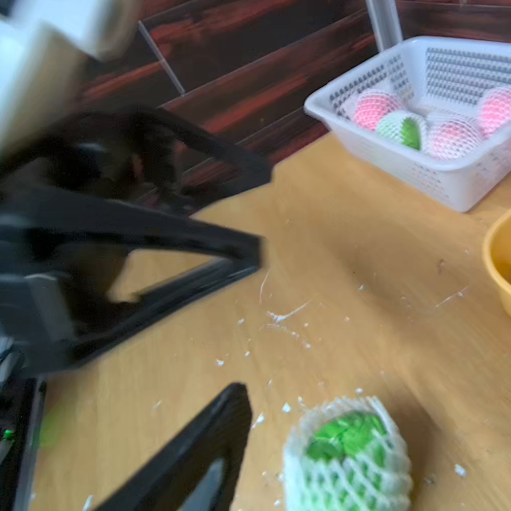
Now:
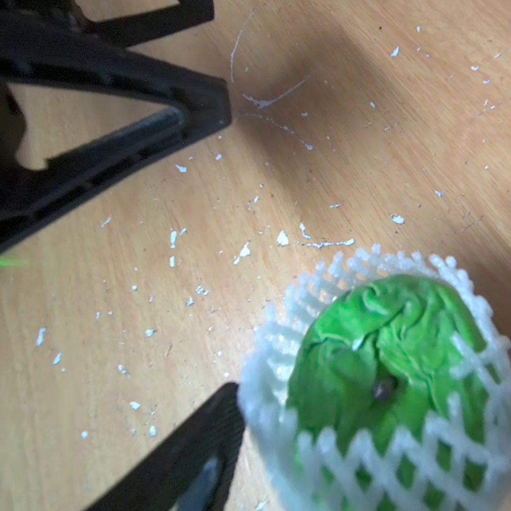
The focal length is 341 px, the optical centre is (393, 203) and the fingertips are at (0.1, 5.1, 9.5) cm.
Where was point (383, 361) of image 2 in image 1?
[343, 447]
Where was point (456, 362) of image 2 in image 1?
[373, 440]
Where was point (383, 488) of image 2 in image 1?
[341, 483]
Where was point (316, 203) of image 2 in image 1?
[310, 382]
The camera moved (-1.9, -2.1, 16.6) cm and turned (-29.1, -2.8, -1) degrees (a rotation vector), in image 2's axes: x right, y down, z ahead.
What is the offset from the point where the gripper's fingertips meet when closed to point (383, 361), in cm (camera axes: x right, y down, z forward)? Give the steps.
Same point in image 1: (343, 447)
Lens distortion: small, but non-square pixels can throw off triangulation
Depth ≈ 9.2 cm
Right of the camera ≈ -0.3 cm
Down from the camera ≈ 4.0 cm
From the fingertips = (right, down, depth) − fingertips = (-0.3, 4.0, 9.2) − (0.1, 5.1, 9.5) = (-0.4, -1.1, -0.3) cm
Between the fingers? maybe
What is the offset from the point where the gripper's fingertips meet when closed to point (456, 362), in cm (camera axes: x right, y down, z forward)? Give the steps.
Same point in image 1: (373, 440)
Lens distortion: small, but non-square pixels can throw off triangulation
Depth ≈ 8.8 cm
Right of the camera ≈ 1.6 cm
Down from the camera ≈ 3.8 cm
From the fingertips = (right, down, depth) − fingertips = (1.6, 3.8, 8.8) − (0.1, 5.1, 9.5) = (1.5, -1.3, -0.7) cm
Between the fingers? maybe
